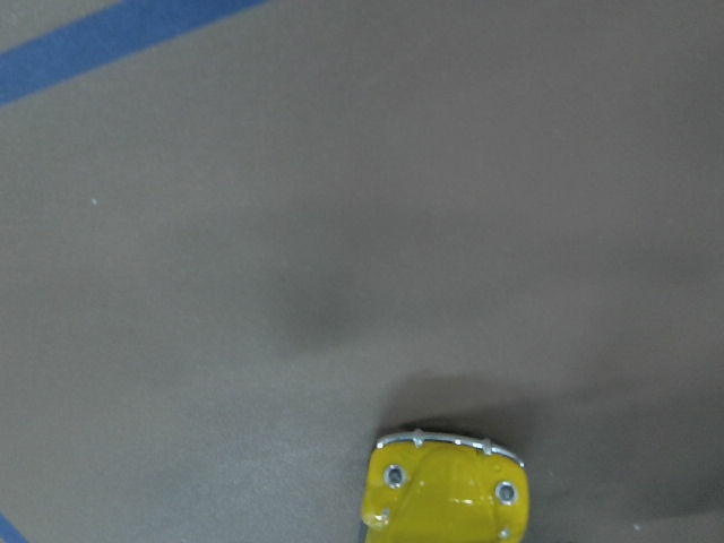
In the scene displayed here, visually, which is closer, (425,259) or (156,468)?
(425,259)

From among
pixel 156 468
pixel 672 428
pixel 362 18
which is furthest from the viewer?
pixel 156 468

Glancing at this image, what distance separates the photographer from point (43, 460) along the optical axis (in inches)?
7.38

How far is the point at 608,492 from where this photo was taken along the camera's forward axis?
172 mm

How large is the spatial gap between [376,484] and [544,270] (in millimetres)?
76

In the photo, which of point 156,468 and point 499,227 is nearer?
point 499,227

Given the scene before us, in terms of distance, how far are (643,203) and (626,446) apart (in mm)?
80

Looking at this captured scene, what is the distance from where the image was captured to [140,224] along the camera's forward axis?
139 mm

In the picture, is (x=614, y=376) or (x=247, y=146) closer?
(x=247, y=146)

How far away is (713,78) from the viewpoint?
111 mm

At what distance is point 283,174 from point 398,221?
3.1 centimetres

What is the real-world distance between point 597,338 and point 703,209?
4.2 centimetres

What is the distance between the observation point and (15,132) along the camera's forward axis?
0.424 feet

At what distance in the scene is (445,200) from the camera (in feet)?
0.423

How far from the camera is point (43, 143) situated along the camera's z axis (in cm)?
13.0

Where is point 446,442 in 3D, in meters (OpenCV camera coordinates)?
(0.025, 0.050, 0.155)

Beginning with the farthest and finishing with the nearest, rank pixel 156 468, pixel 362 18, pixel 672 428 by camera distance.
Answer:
pixel 156 468
pixel 672 428
pixel 362 18

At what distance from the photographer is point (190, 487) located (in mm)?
188

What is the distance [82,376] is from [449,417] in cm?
11.7

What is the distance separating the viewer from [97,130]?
0.127m

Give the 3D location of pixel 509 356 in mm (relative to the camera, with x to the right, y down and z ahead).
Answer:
(42, 24, 150)

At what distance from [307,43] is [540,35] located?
1.94 inches

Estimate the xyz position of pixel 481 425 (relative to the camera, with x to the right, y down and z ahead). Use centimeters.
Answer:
(3.7, 4.7, 16.3)
